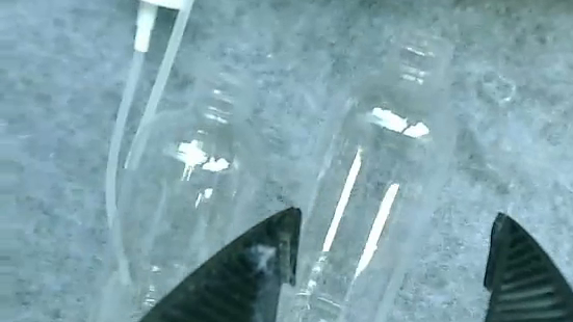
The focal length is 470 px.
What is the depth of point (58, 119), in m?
0.170
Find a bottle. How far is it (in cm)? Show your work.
Position in the image: (382, 177)
Endpoints: (318, 183), (426, 225)
Apparent size = sqrt((426 - 318)**2 + (225 - 183)**2) = 116 px
Real size ~ 4.3 cm
Depth = focal length * real size / apparent size = 470 * 4.3 / 116 = 17.4 cm
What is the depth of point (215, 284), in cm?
9.6
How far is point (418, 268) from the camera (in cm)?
18.1
